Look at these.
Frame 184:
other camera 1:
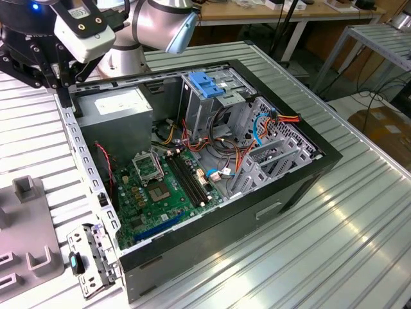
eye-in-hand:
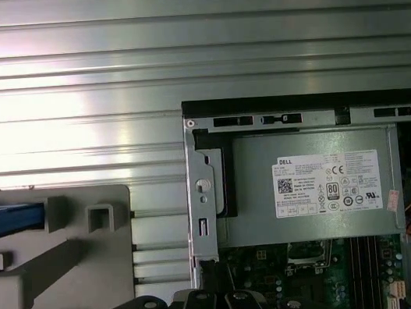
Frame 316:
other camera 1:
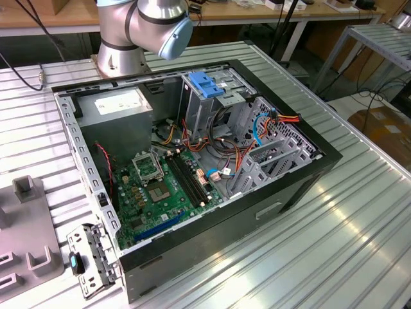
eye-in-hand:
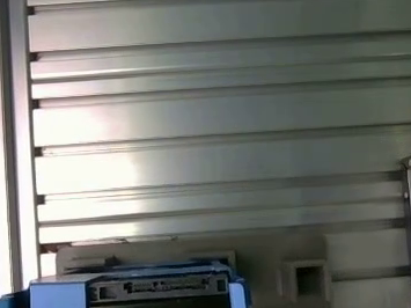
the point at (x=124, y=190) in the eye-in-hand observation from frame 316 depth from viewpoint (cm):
37.4
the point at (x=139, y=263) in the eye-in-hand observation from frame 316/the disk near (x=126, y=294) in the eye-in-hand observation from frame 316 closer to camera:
disk near (x=126, y=294) in the eye-in-hand observation from frame 316
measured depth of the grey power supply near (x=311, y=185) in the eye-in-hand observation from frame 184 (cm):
22.0
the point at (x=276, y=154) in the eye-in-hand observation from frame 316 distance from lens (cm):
38.2
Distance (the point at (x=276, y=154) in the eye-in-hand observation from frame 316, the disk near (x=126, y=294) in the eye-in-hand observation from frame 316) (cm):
20.7
